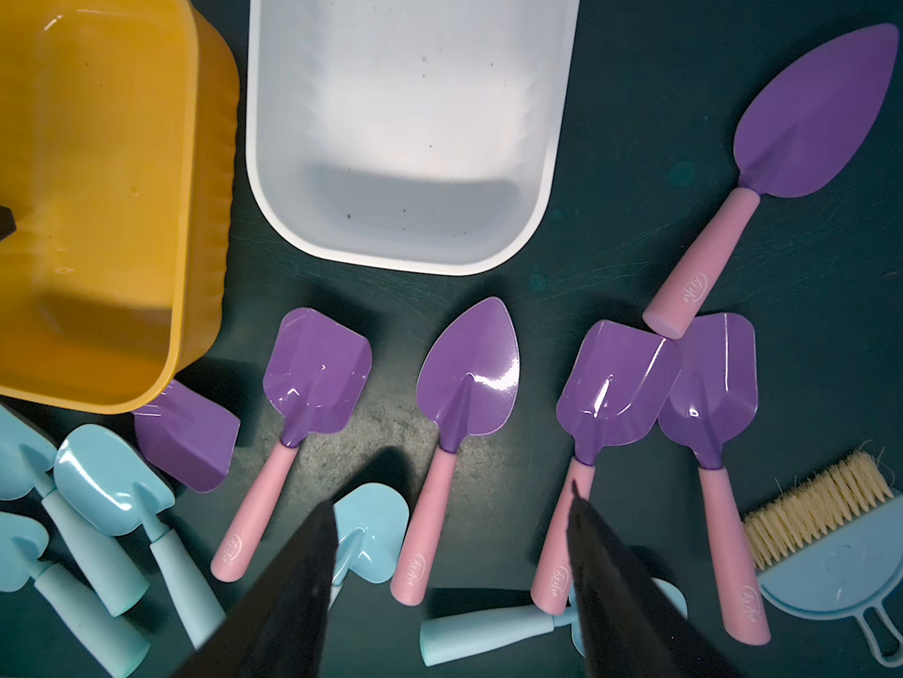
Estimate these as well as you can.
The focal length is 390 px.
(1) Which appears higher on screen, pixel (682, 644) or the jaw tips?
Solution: The jaw tips.
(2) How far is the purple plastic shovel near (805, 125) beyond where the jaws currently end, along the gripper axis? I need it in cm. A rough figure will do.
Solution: About 21 centimetres.
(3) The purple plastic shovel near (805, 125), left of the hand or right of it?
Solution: Right.
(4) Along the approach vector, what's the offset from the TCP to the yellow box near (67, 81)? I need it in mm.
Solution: About 238 millimetres.
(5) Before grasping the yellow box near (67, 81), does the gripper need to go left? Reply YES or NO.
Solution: YES.
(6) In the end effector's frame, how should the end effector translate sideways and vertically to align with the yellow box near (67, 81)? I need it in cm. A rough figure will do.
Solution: 26 centimetres to the left; 10 centimetres up.
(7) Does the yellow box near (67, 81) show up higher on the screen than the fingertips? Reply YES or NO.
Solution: YES.
